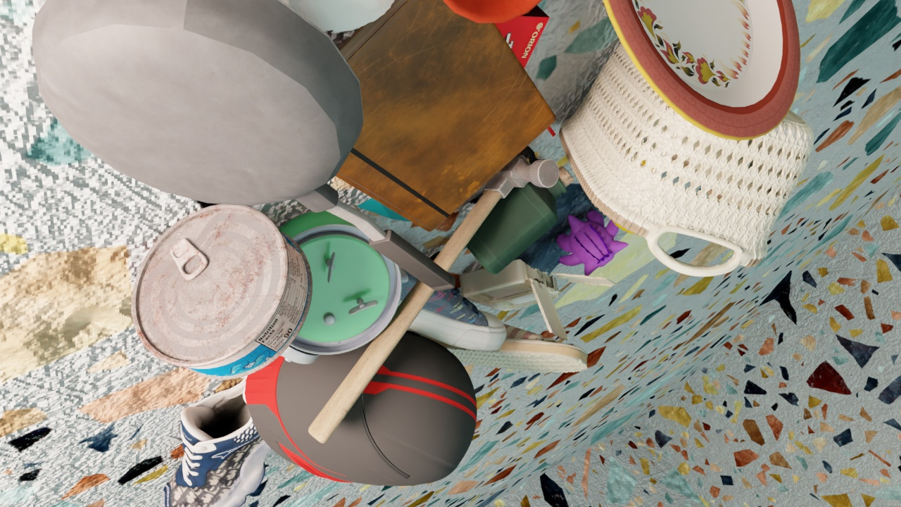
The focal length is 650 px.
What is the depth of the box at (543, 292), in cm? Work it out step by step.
Edge pixels: (460, 276), (614, 284)
Real size ≈ 20.7 cm
Size in the image = √((614 - 460)² + (284 - 276)²) = 154 px
Distance = focal length × real size / size in the image = 650 × 20.7 / 154 = 87.4 cm
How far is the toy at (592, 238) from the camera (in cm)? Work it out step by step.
Edge pixels: (561, 263), (610, 220)
Real size ≈ 9.1 cm
Size in the image = √((610 - 561)² + (263 - 220)²) = 65 px
Distance = focal length × real size / size in the image = 650 × 9.1 / 65 = 91.0 cm
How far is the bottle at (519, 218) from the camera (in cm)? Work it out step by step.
Edge pixels: (476, 259), (570, 177)
Real size ≈ 13.3 cm
Size in the image = √((570 - 476)² + (259 - 177)²) = 125 px
Distance = focal length × real size / size in the image = 650 × 13.3 / 125 = 69.2 cm
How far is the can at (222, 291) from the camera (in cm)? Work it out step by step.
Edge pixels: (132, 293), (311, 293)
Real size ≈ 13.8 cm
Size in the image = 311 - 132 = 179 px
Distance = focal length × real size / size in the image = 650 × 13.8 / 179 = 50.1 cm
